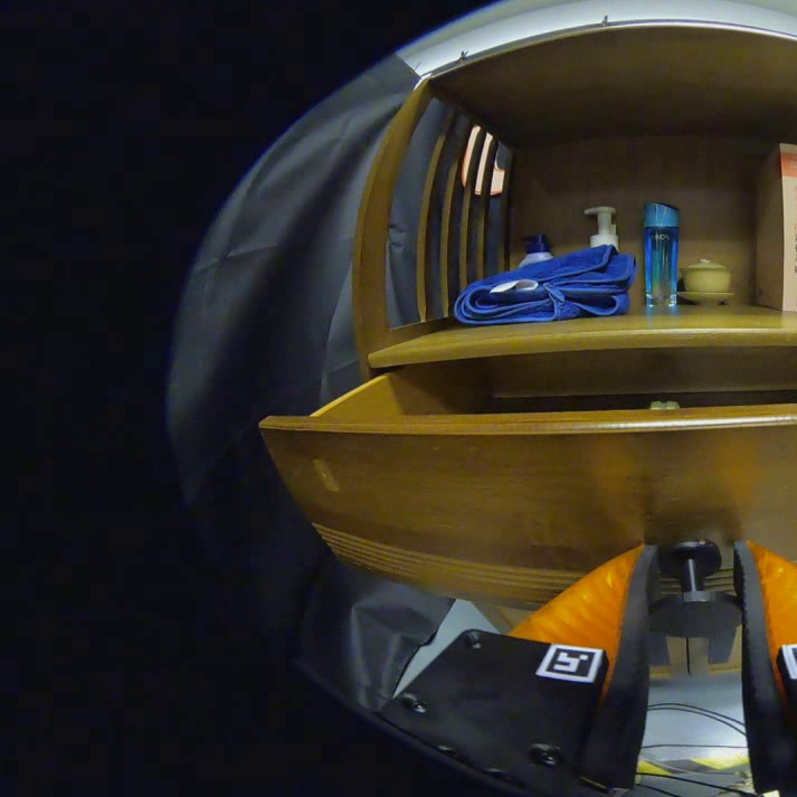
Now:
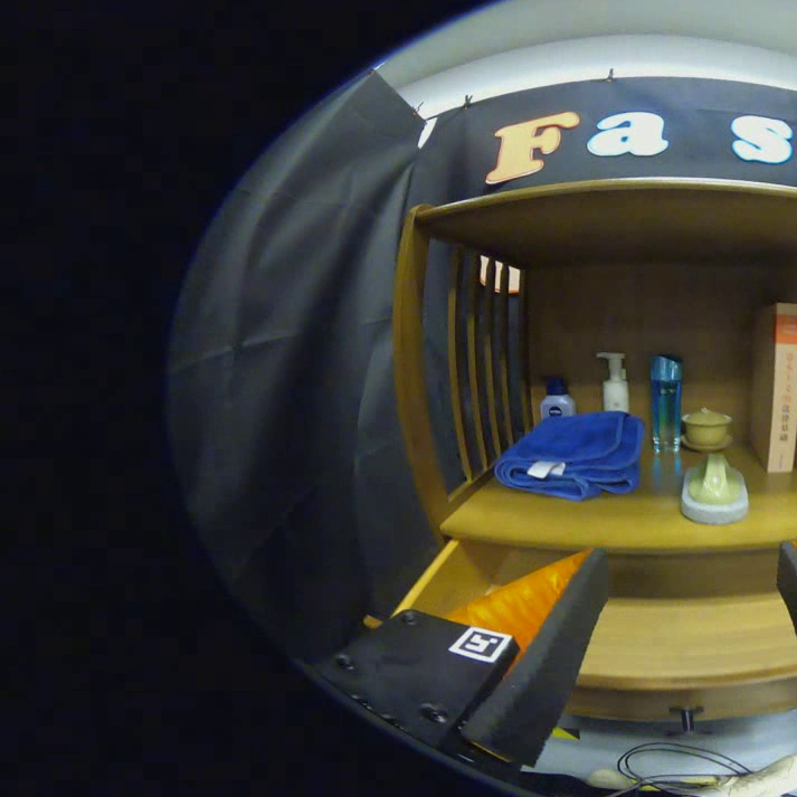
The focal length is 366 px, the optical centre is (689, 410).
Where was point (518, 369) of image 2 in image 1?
[497, 234]
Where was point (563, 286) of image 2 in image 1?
[554, 158]
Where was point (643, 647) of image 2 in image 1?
hidden
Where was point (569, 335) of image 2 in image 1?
[556, 199]
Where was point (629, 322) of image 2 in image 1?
[621, 183]
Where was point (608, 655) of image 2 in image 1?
hidden
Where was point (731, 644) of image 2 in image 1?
hidden
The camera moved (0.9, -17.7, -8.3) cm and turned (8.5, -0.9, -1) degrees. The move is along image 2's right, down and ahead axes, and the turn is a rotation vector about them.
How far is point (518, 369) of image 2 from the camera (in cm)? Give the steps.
In image 1: (497, 234)
Lens distortion: too large to triangulate
Depth by eye ≈ 59.4 cm
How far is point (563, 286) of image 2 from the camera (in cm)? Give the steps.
In image 1: (554, 158)
Lens distortion: too large to triangulate
Depth by eye ≈ 60.9 cm
